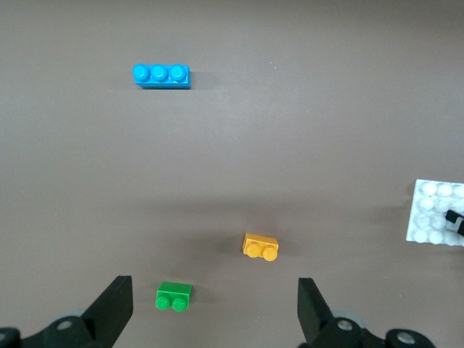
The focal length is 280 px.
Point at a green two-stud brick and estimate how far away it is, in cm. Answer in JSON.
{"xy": [173, 296], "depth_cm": 53.1}
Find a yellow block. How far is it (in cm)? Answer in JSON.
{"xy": [261, 247], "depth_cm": 52.5}
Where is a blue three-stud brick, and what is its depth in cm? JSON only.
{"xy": [161, 75], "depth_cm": 47.6}
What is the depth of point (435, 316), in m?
0.592
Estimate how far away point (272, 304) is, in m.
0.582
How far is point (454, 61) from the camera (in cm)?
53.0
